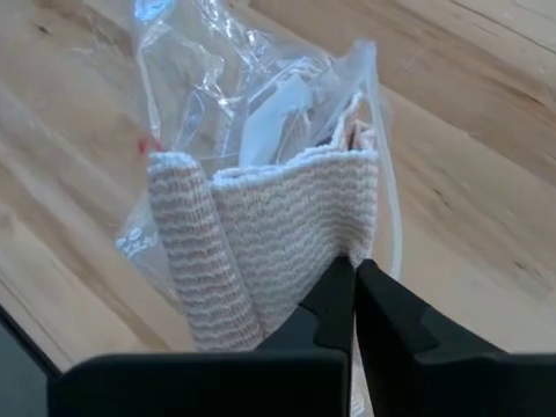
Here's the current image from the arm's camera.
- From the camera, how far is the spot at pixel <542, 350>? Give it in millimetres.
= 139
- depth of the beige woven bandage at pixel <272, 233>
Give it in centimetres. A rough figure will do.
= 11
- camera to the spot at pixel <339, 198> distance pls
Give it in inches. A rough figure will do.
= 4
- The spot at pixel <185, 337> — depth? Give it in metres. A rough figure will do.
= 0.24
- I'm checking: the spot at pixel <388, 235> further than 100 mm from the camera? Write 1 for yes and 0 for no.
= 1
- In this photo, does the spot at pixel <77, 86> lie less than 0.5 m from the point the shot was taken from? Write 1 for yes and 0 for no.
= 1
